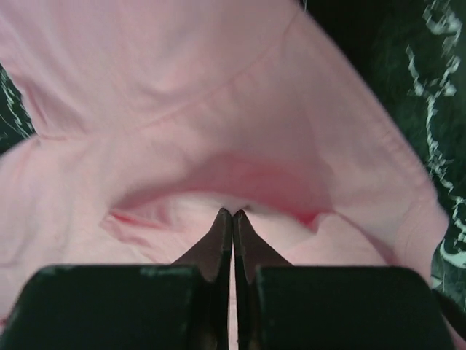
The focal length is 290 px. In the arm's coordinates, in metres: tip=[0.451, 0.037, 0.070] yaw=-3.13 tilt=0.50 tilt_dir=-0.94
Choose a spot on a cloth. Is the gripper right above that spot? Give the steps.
Cloth: pixel (175, 111)
Going straight down, the gripper lands at: (258, 169)
Offset right in the picture ~ -0.059 m
Offset up in the picture ~ 0.038 m
Picture right, in the arm's axes = (cos(yaw), sin(yaw)) = (cos(-3.13), sin(-3.13)) = (-1.000, -0.012)
Picture up, in the arm's axes = (-sin(yaw), cos(yaw)) = (0.012, -1.000)
Move = offset right * picture right + offset up * picture up = -0.059 * (-1.000, -0.012) + 0.038 * (0.012, -1.000) = (0.059, -0.037) m
Goal = tip + move = (0.451, 0.037) + (0.059, -0.037) = (0.510, 0.000) m
Length of the move = sqrt(0.059**2 + (-0.037)**2) = 0.070 m
Lined up (within 0.02 m)? 0.070 >= 0.02, so no
